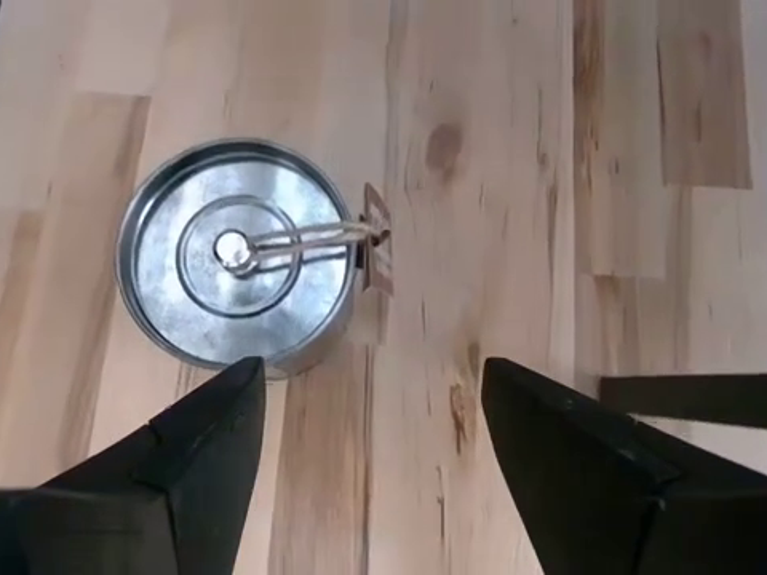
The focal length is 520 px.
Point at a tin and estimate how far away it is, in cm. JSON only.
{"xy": [237, 190], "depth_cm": 16.9}
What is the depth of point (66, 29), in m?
0.285
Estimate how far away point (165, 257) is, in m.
0.166
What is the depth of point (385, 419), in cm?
23.5
